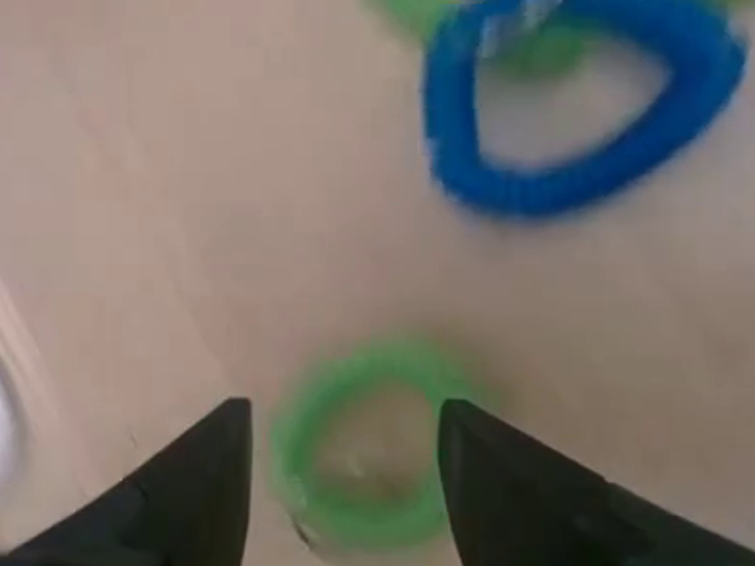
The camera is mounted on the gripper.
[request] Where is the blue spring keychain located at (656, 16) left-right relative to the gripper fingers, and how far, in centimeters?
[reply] right: 5.6cm
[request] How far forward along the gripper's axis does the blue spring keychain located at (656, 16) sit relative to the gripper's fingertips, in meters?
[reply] 0.029m
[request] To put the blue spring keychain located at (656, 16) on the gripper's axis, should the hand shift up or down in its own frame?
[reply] up
